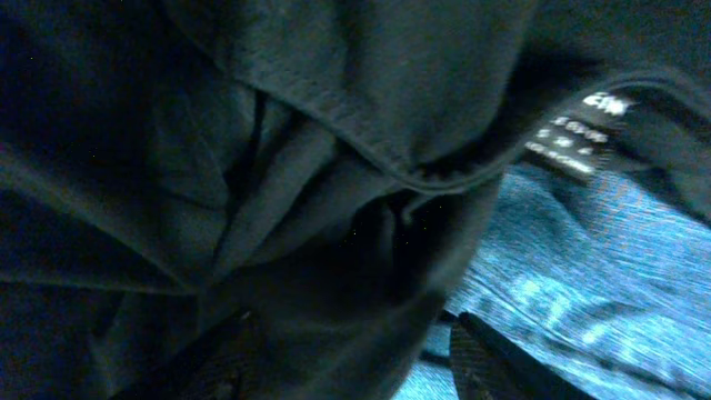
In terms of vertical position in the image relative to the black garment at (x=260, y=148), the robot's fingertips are further down.
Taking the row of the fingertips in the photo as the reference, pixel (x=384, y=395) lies below it.
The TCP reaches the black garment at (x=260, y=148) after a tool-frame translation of 2.3 cm left, 4.5 cm up and 1.6 cm forward.
